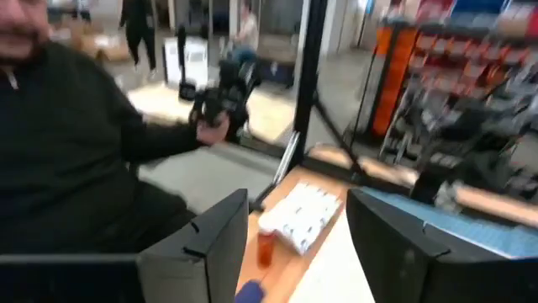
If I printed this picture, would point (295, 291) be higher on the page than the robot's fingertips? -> No.
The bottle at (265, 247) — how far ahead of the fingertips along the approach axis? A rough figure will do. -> Still 32 centimetres.
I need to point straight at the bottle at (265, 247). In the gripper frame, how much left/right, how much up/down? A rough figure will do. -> Move the gripper 2 centimetres left and 29 centimetres down.
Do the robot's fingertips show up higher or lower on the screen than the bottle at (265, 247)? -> The robot's fingertips are higher in the camera image.
